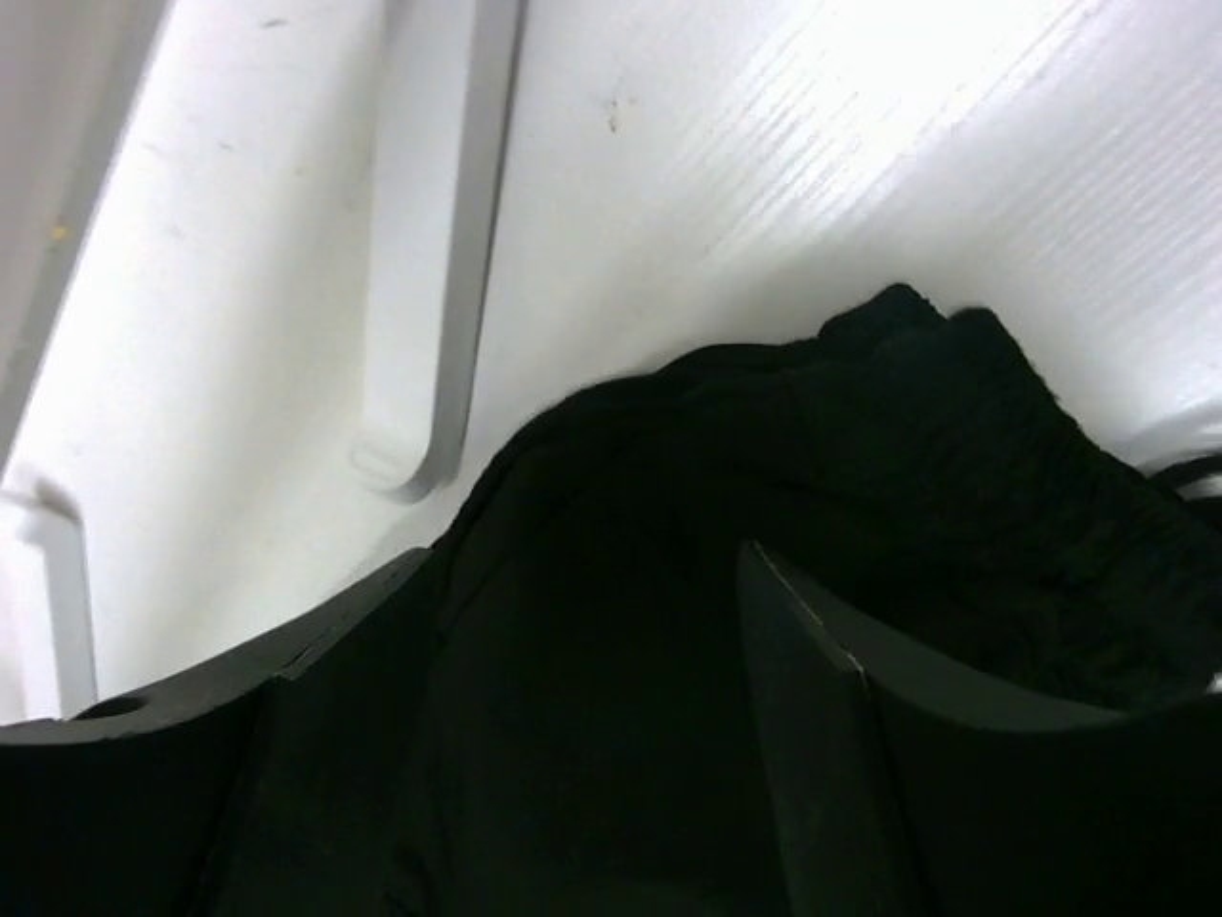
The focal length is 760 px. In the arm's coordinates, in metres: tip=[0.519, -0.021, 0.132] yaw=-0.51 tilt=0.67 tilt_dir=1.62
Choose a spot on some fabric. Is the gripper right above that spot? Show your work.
Fabric: at (892, 449)
Where the gripper would land: (684, 468)
Gap right in the picture ≈ 0.052 m
Gap up in the picture ≈ 0.010 m
Picture right, in the arm's axes = (cos(yaw), sin(yaw)) = (cos(-0.51), sin(-0.51)) = (0.873, -0.488)
Picture up, in the arm's axes = (-sin(yaw), cos(yaw)) = (0.488, 0.873)
Move = gap right × picture right + gap up × picture up = 0.052 × (0.873, -0.488) + 0.010 × (0.488, 0.873) = (0.050, -0.017) m
Target = tip + move = (0.519, -0.021) + (0.050, -0.017) = (0.569, -0.038) m
Length of the move = √(0.050² + (-0.017)²) = 0.053 m
Lined up (within 0.02 m)? 0.053 ≥ 0.02, so no
